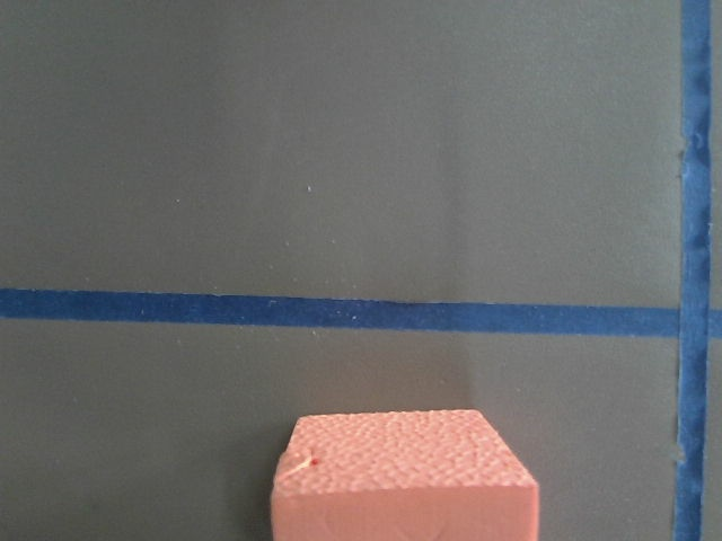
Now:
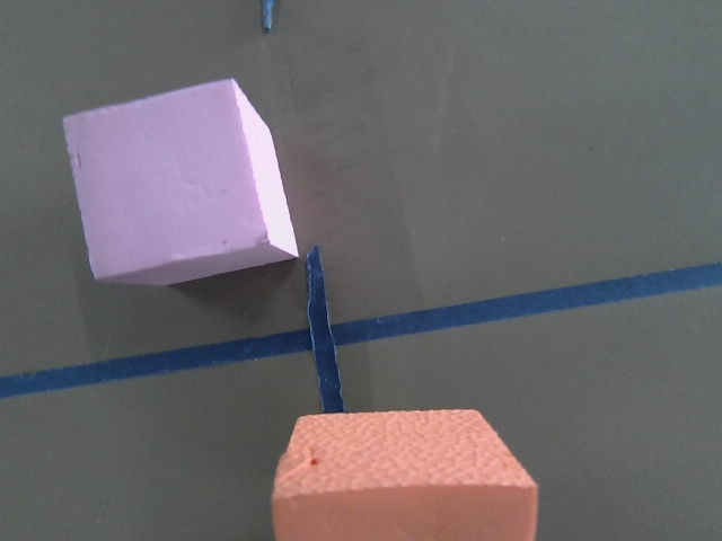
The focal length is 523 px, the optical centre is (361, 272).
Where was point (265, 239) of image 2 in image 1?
out of view
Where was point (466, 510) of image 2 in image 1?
moved
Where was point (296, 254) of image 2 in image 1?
out of view
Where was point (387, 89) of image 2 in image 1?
out of view
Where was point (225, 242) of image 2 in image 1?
out of view
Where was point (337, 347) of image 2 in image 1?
out of view
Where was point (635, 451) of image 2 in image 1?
out of view
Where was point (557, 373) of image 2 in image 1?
out of view
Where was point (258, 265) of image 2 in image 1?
out of view
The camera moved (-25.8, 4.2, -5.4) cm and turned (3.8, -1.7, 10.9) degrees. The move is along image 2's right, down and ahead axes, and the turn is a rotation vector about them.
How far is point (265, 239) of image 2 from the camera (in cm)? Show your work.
Same point in image 1: out of view, so can't triangulate
Depth by eye ≈ 17.7 cm
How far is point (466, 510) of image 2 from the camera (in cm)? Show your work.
Same point in image 1: it moved, so can't triangulate
Depth by eye ≈ 11.2 cm
